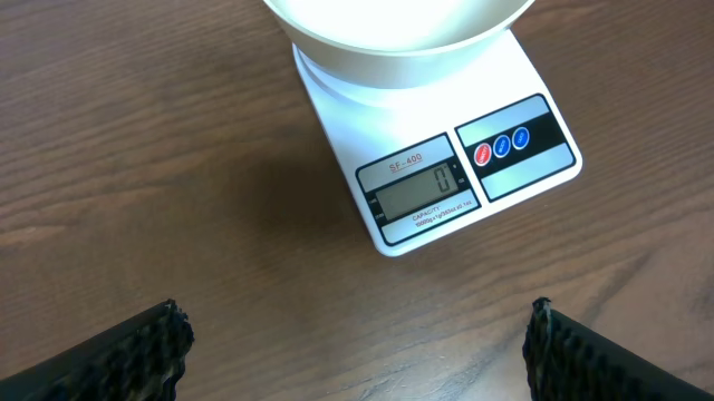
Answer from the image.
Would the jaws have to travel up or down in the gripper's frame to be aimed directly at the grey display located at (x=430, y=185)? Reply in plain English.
For pointing at the grey display located at (x=430, y=185), the required vertical shift in the gripper's frame is down.

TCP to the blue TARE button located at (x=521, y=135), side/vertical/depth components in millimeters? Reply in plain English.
Head 109 millimetres right, 5 millimetres up and 167 millimetres forward.

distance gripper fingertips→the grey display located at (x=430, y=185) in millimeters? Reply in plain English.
Around 155 millimetres, I'd say.

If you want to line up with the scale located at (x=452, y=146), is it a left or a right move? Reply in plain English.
Confirmed: right.

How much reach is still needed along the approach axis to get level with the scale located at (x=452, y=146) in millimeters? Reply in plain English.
That'd be 162 millimetres.

